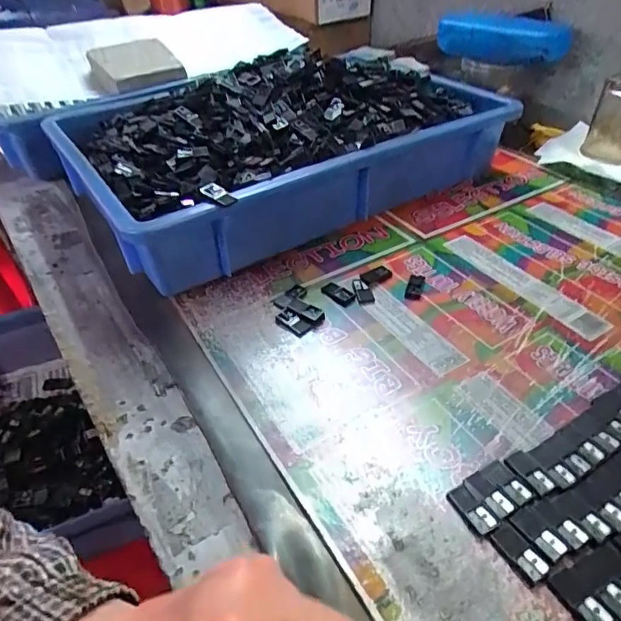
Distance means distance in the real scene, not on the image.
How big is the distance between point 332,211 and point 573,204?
0.273 metres

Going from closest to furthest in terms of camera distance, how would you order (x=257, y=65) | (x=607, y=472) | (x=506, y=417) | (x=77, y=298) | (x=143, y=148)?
(x=607, y=472), (x=506, y=417), (x=77, y=298), (x=143, y=148), (x=257, y=65)

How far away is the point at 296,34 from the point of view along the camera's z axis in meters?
0.759

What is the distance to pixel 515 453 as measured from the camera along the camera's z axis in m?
0.285

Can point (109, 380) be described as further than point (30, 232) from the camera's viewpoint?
No

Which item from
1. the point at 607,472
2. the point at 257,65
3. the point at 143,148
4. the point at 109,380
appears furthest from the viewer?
the point at 257,65

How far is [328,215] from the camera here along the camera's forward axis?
425mm

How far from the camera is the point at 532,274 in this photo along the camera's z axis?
1.394ft

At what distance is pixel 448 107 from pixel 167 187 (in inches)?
12.03

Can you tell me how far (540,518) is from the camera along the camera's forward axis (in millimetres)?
254

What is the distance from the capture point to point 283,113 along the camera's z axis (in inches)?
19.11

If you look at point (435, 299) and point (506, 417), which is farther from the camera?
point (435, 299)

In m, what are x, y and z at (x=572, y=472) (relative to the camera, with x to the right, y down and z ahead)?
(0.148, 0.091, 0.274)

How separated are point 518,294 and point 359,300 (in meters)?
0.131

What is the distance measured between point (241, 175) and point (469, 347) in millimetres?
260

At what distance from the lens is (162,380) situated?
1.121 ft

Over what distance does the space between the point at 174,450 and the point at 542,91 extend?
63.2cm

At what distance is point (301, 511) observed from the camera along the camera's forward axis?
0.862 ft

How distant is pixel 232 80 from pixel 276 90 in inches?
2.25

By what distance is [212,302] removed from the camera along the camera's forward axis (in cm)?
40.5

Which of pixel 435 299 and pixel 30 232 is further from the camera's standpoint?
pixel 30 232

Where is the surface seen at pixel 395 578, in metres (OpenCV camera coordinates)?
(0.041, 0.130, 0.236)

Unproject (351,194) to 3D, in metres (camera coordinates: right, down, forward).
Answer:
(0.036, -0.102, 0.426)
